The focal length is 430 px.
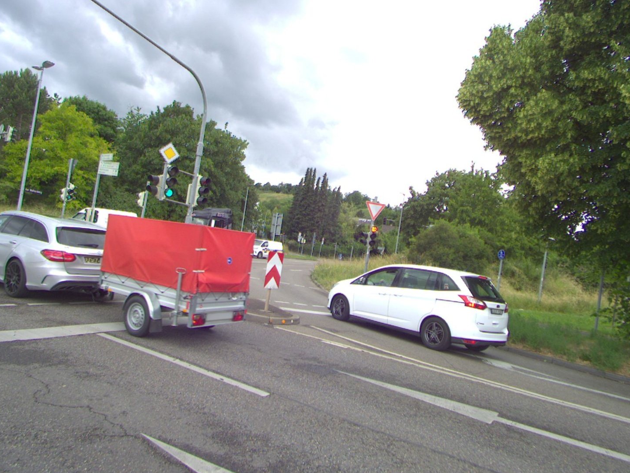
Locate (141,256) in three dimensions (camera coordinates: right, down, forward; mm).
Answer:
(-2501, 270, 6122)

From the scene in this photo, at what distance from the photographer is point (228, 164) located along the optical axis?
62377 mm

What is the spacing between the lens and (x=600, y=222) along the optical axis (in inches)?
413

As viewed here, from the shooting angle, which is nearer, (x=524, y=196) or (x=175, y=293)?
(x=175, y=293)

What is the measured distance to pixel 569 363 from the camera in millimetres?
9589

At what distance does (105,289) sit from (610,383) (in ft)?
31.5

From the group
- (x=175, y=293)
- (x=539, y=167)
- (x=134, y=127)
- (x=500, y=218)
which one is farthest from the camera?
(x=134, y=127)

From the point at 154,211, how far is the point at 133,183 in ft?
15.9

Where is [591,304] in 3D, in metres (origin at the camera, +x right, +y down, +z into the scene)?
(16.17, 3.84, 25.78)

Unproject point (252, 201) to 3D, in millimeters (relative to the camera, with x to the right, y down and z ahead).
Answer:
(-10475, -5634, 70945)

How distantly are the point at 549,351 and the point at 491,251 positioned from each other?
58.7 ft

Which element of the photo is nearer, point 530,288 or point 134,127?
point 530,288

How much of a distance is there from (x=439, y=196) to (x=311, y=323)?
37236 mm

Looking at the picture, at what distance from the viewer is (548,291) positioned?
27.8 m

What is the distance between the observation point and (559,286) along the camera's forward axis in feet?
92.8

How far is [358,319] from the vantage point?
10.3 meters

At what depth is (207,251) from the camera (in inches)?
219

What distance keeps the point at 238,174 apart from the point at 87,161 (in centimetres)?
2175

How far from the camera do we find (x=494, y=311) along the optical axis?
8.69 metres

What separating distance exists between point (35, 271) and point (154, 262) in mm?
2636

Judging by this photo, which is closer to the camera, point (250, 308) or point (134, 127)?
point (250, 308)

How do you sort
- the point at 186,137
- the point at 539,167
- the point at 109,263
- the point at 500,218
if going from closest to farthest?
the point at 109,263 → the point at 539,167 → the point at 500,218 → the point at 186,137

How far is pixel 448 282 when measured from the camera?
9.07 metres
